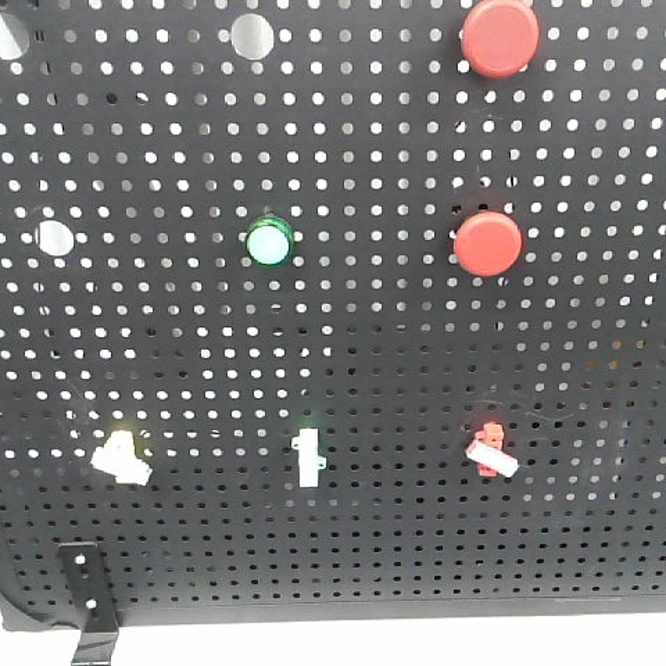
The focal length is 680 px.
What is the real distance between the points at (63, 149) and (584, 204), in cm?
30.2
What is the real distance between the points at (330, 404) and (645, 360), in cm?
21.4
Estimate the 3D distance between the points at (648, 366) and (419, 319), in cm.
16.2
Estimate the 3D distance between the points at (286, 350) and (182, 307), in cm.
7.0
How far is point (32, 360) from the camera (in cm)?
44.5
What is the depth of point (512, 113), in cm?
38.2
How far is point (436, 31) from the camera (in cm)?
36.2
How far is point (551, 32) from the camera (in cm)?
36.6
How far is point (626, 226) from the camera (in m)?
0.415
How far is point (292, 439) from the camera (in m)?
0.470
